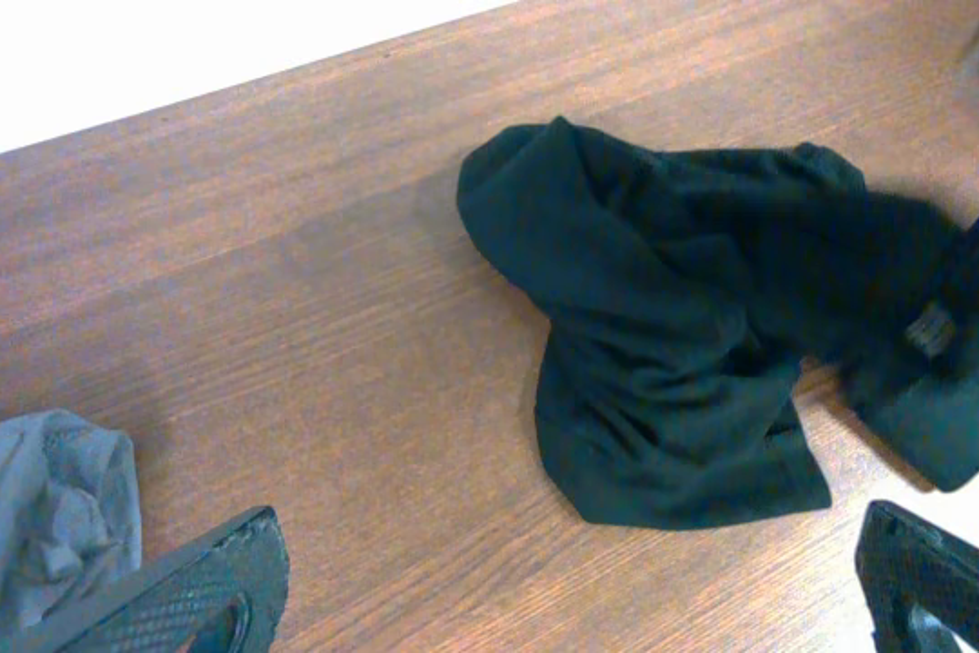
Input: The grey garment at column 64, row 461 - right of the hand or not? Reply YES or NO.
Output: NO
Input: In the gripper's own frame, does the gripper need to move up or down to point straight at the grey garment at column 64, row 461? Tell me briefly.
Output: Go down.
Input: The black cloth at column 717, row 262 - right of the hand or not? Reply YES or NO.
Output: YES
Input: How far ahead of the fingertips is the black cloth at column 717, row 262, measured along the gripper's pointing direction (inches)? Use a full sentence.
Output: The approach depth from the fingertips to the black cloth at column 717, row 262 is about 9.5 inches.
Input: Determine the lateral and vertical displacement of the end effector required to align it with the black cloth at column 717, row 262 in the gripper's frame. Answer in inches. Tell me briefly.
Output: Move 3.1 inches right and 1.6 inches down.
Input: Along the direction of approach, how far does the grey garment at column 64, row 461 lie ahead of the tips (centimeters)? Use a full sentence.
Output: The approach depth from the fingertips to the grey garment at column 64, row 461 is about 16.3 centimeters.
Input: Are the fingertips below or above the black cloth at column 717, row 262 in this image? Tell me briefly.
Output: In the image, the fingertips are below the black cloth at column 717, row 262.
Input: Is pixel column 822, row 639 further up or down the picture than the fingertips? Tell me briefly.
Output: In the picture, pixel column 822, row 639 appears further down.
